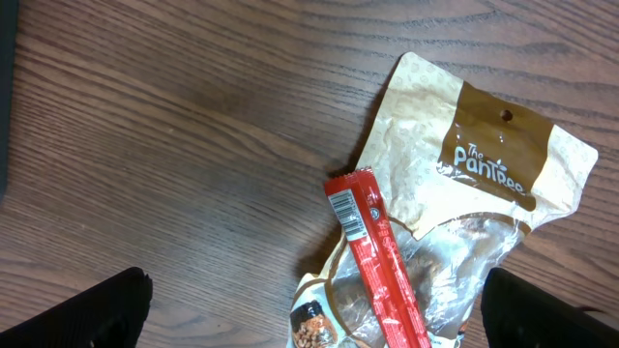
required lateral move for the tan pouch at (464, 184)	right
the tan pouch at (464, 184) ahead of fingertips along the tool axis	100 mm
